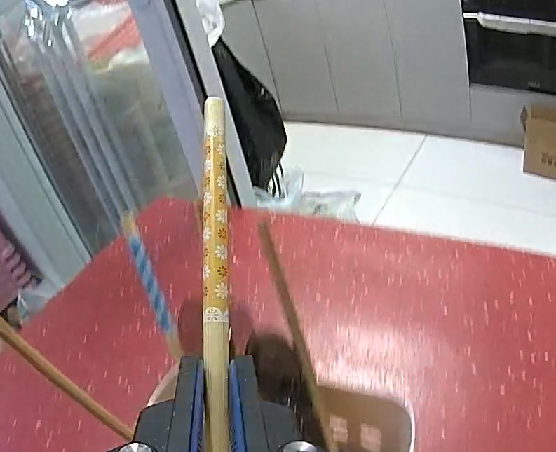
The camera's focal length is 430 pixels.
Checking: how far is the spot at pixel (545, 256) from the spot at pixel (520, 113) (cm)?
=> 147.0 cm.
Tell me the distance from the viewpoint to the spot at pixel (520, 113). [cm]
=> 161.8 cm.
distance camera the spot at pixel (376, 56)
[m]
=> 1.882 m.
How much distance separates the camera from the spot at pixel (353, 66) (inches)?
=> 78.1 in.
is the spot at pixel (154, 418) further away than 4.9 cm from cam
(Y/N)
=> Y.
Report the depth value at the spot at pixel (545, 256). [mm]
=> 459 mm.
